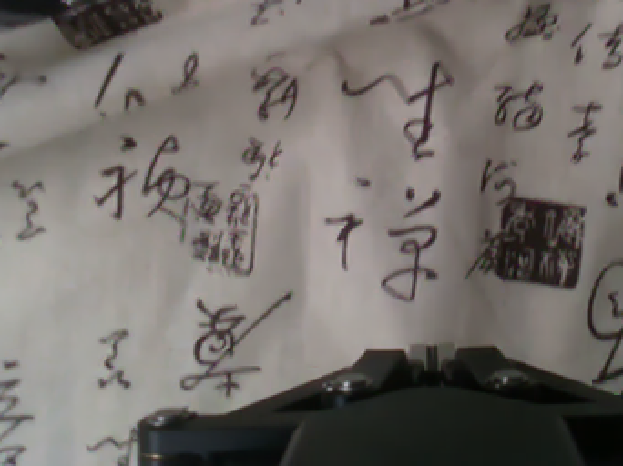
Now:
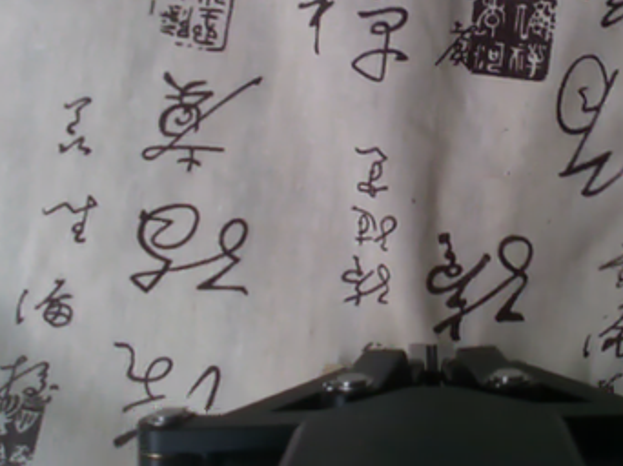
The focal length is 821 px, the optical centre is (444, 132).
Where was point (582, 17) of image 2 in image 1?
[611, 224]
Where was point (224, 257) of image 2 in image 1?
out of view
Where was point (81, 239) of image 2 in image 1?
out of view
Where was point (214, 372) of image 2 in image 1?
out of view
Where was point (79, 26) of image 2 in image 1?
[110, 260]
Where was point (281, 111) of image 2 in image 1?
[316, 335]
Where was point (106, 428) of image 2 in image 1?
out of view
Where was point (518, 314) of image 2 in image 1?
out of view
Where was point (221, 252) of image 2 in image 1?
out of view
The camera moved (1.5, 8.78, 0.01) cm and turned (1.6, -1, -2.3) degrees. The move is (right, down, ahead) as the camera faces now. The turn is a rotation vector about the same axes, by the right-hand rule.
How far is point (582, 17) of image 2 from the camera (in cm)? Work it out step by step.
In image 1: (611, 224)
Lens distortion: small
Without the rotation = (611, 224) rotated by (-1.6, 1, 2.3) degrees = (622, 255)
Parallax in y = 255 - 17 = 238 px
Pixels from centre = 255 - 132 = 123 px
Depth = (focal length * move down - pixels from centre * move ahead) / parallax = (821 * 8.78 - 123 * 0.01) / 238 = (7208.38 - 1.23) / 238 = 7207.15 / 238 = 30.3 cm
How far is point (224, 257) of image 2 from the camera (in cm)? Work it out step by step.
In image 1: out of view, so can't triangulate
Depth ≈ 29.6 cm
